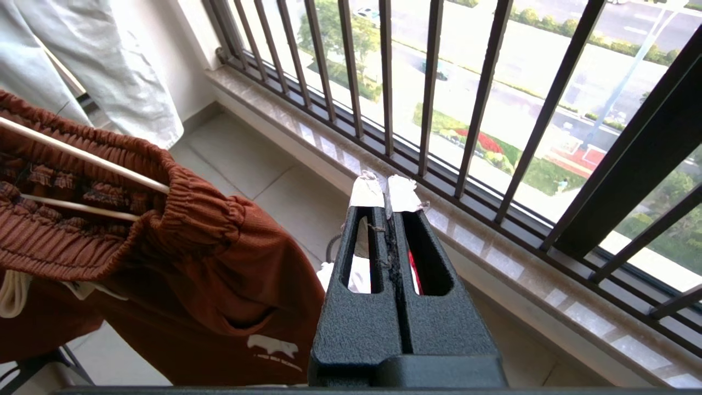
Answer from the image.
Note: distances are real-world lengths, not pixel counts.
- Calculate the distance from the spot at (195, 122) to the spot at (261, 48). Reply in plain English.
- 56.9 cm or so.
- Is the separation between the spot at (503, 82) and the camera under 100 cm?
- yes
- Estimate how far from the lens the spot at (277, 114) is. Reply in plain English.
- I'd say 134.9 cm.
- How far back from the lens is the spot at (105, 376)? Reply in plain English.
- Roughly 102.5 cm.
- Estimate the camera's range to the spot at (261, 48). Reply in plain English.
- Its depth is about 134.3 cm.
